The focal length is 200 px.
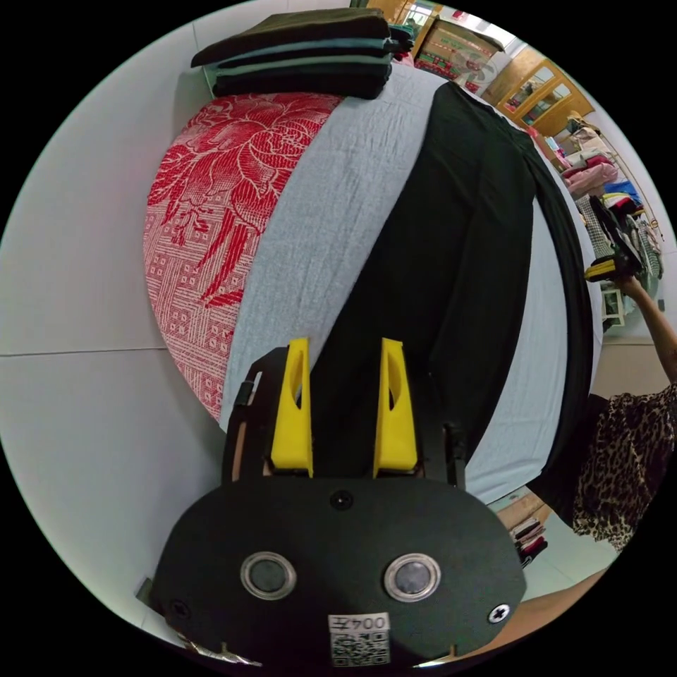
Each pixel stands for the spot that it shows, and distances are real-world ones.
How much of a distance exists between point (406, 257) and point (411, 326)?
0.072 metres

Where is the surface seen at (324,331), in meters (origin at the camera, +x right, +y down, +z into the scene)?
(-0.015, -0.013, 0.180)

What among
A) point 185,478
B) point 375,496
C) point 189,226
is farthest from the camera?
point 185,478

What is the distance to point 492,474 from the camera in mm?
218

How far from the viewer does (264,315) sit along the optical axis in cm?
17.3

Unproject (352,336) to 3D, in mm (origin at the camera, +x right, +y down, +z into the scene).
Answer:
(10, -8, 183)

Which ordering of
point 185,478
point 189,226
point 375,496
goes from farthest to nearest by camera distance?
point 185,478, point 189,226, point 375,496

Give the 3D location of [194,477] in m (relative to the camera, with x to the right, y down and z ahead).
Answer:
(-0.419, 0.378, 0.398)

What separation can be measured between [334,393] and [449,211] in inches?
9.99

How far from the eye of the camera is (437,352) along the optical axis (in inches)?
7.60

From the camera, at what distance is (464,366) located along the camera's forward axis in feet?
0.649

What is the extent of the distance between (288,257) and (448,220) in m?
0.193

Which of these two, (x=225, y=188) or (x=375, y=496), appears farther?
(x=225, y=188)

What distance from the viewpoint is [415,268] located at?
0.188 meters

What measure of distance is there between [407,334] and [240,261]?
17.8 cm

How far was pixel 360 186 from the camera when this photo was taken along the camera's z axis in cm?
18.1

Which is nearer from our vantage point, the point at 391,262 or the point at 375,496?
the point at 375,496

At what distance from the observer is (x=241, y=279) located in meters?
0.170

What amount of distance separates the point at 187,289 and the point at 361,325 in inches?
7.15

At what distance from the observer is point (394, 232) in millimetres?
185

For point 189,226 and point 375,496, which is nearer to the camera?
point 375,496

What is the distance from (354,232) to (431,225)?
94mm

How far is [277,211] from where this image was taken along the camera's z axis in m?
0.172
